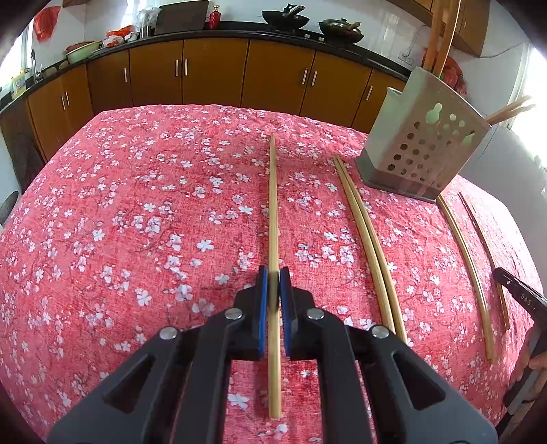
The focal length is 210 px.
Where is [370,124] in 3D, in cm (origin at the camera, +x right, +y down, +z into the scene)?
(70.2, -70.4, 126.9)

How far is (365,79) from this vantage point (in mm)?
1001

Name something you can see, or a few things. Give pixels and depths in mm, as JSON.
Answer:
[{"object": "perforated metal utensil holder", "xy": [424, 146], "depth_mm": 167}, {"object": "bamboo chopstick", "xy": [273, 204], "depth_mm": 164}, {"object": "flowered red cloth", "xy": [136, 204], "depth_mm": 147}]

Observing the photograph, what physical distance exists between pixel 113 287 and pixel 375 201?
0.24m

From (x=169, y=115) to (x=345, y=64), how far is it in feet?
3.95

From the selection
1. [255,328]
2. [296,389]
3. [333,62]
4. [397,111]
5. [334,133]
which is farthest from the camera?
[333,62]

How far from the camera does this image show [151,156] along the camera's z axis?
187 millimetres

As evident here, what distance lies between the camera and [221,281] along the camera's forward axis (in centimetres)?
12.4

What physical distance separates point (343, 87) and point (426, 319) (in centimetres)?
136.3

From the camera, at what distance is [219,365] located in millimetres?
48

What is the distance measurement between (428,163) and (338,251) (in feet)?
0.52

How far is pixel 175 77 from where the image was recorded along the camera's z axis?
0.94m

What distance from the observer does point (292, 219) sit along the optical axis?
6.54 inches

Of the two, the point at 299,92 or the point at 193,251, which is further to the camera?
the point at 299,92

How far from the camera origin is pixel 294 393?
0.09 metres

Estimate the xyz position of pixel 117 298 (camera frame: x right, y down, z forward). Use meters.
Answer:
(-0.098, 0.048, 0.100)

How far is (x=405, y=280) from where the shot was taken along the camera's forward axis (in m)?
0.15

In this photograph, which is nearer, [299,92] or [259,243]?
[259,243]
